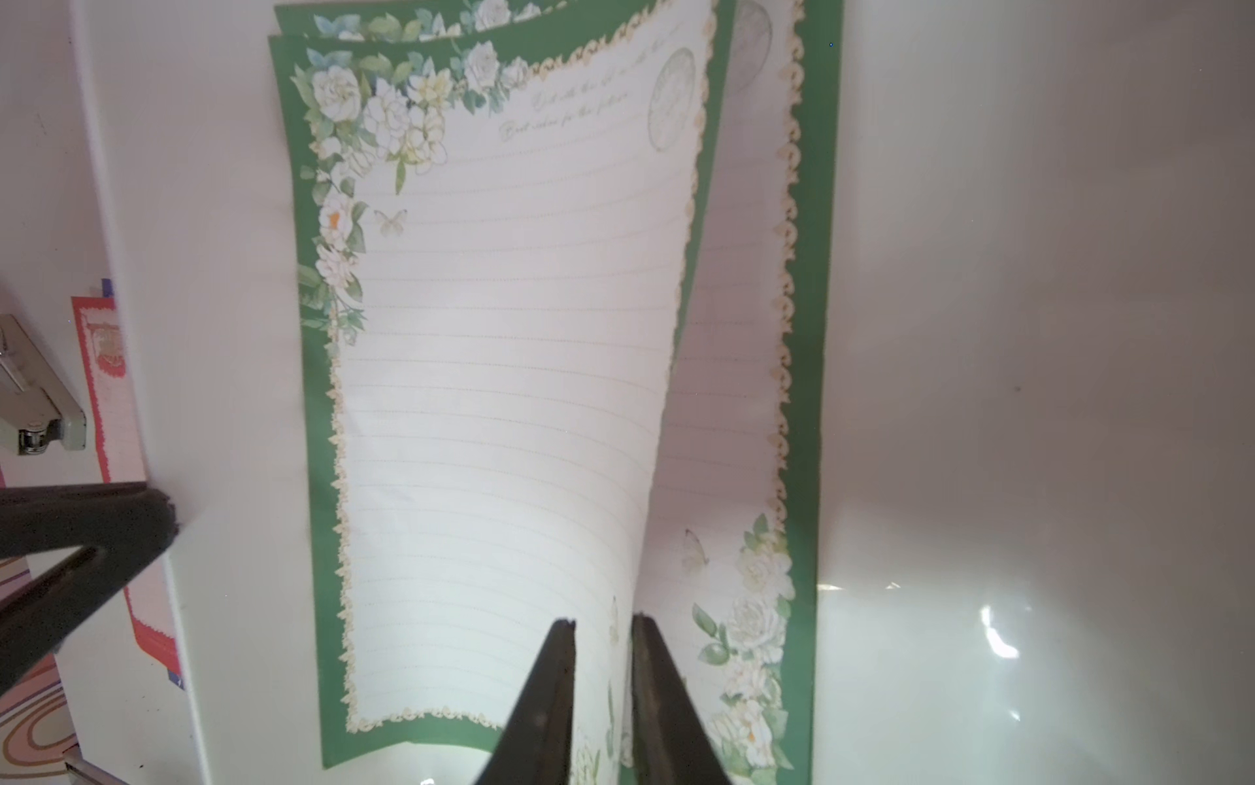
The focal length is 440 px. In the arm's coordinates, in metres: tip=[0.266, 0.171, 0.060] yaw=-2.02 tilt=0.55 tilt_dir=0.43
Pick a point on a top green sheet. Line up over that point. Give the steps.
Top green sheet: pixel (502, 407)
Spot straight below the gripper: (676, 544)
Offset right in the picture ≈ -0.063 m
Offset up in the picture ≈ 0.038 m
Picture right, in the arm's axes = (cos(yaw), sin(yaw)) = (cos(-2.02), sin(-2.02)) = (-0.434, -0.901)
Picture up, in the arm's axes = (-sin(yaw), cos(yaw)) = (0.901, -0.434)
Move = offset right * picture right + offset up * picture up = -0.063 * (-0.434, -0.901) + 0.038 * (0.901, -0.434) = (0.062, 0.040) m
Goal = tip + move = (0.266, 0.171) + (0.062, 0.040) = (0.328, 0.211) m
Length of the move = sqrt(0.062^2 + 0.040^2) = 0.074 m
Lined up already (within 0.02 m)? 0.074 >= 0.02, so no
